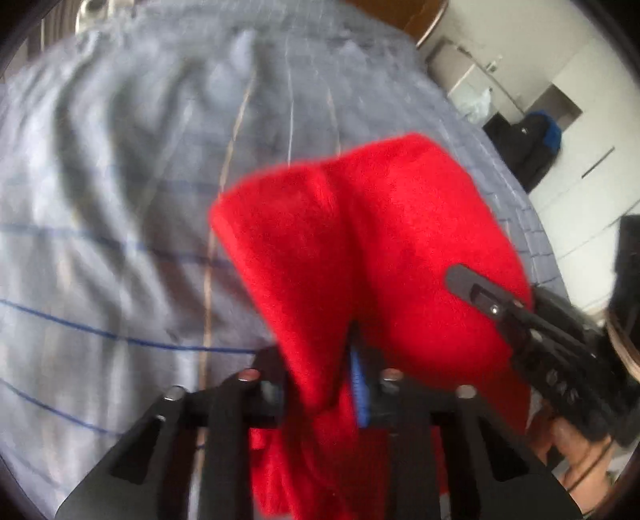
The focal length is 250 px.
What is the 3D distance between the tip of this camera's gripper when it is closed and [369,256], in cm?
5.1

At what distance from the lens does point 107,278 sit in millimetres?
91

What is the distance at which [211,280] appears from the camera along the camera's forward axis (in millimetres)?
116

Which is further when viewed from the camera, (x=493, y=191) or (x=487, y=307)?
(x=493, y=191)

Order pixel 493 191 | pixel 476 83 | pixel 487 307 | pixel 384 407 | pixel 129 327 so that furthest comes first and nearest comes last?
pixel 476 83 → pixel 493 191 → pixel 487 307 → pixel 129 327 → pixel 384 407

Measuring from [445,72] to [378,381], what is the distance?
5.778 feet

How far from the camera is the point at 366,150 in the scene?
0.161 metres

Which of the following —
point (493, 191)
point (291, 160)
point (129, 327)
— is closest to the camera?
point (129, 327)

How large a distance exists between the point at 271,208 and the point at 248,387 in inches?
3.00

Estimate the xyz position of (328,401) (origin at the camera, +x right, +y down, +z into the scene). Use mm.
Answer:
(4, 58, 94)

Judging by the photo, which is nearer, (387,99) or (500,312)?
(500,312)

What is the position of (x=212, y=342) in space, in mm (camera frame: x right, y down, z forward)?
(-49, 36, 103)

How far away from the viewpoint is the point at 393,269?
14.2 centimetres

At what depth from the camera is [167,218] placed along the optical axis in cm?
11.7

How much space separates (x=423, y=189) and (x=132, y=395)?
0.212m

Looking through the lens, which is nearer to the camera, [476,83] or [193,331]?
[193,331]

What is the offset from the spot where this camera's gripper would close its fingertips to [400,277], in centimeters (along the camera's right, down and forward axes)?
(4.9, -2.8, 1.1)

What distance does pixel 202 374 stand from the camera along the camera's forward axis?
0.096 metres

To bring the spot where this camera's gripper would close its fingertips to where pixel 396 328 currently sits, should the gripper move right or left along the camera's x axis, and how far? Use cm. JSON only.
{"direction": "right", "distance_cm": 4.5}

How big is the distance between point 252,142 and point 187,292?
12.2cm

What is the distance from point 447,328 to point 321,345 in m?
0.081

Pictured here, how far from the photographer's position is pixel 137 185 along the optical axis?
4.49 inches

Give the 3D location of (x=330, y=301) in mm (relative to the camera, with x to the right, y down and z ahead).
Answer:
(5, 16, 109)

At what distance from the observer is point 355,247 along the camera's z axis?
0.137m

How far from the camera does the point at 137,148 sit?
4.83 inches

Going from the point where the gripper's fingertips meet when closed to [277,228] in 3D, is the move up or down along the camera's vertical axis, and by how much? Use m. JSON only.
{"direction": "up", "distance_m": 0.051}

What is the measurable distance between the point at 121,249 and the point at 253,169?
100 millimetres
